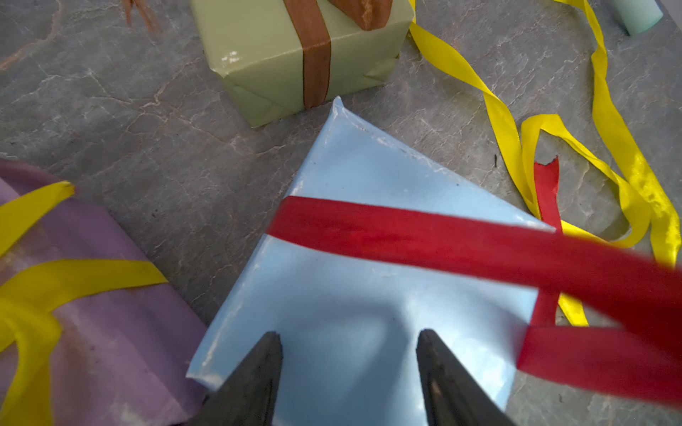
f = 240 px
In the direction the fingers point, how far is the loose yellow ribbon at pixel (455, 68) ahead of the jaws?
7.2 in
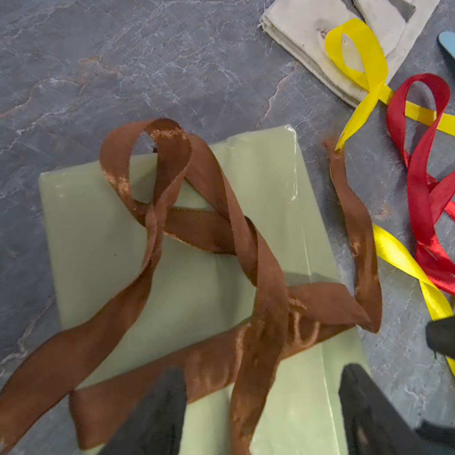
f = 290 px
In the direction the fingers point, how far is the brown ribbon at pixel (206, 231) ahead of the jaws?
2.3 in
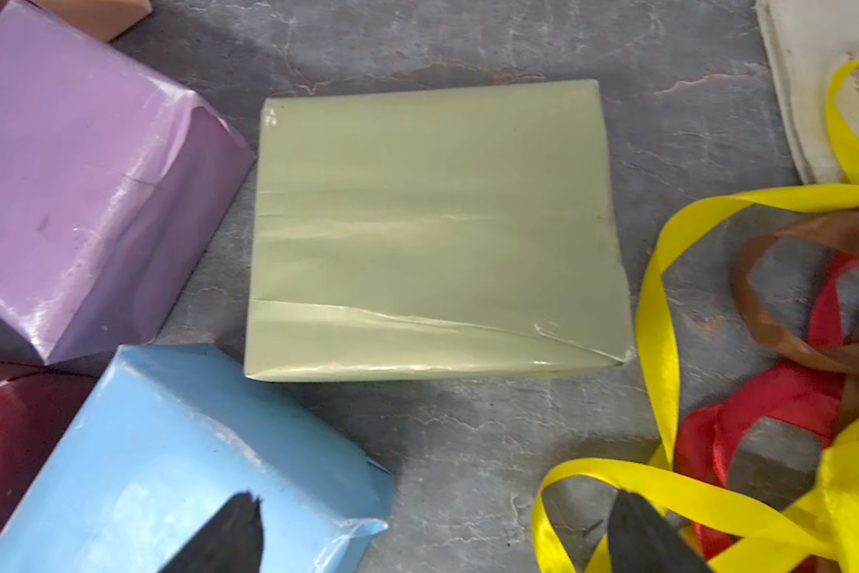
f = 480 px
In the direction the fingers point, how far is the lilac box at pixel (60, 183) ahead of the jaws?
6.2 in
